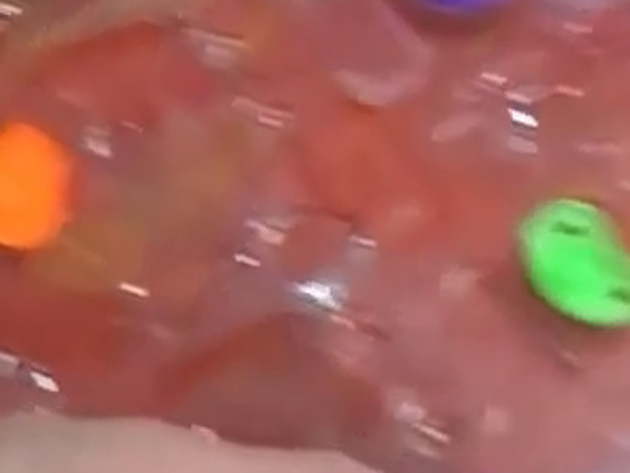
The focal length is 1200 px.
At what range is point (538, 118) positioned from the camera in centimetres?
41.7

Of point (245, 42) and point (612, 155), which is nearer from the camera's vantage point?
point (612, 155)

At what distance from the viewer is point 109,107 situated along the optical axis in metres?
0.430

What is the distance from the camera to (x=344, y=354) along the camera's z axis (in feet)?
1.201

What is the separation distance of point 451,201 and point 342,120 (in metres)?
0.049

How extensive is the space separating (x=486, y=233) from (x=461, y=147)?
0.113 feet

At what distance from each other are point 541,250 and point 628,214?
0.113 ft

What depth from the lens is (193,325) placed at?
1.269 ft

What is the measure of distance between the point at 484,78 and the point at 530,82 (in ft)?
0.054

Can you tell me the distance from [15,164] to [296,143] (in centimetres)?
9.5

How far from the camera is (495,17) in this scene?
17.54 inches

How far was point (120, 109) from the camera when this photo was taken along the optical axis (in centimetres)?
43.1

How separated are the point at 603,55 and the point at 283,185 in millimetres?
123

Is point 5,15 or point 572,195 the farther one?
point 5,15

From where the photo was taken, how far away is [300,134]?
0.421 m

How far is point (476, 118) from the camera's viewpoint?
0.418 meters

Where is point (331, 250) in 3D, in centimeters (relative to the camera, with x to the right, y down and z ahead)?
(0.5, 0.4, 38.1)

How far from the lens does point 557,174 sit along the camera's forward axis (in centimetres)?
40.2

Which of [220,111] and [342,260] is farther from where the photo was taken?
[220,111]

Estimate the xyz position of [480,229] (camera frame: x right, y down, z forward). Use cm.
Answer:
(5.5, -0.2, 39.9)

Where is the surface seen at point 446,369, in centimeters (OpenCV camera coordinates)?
(4.2, 4.2, 37.9)
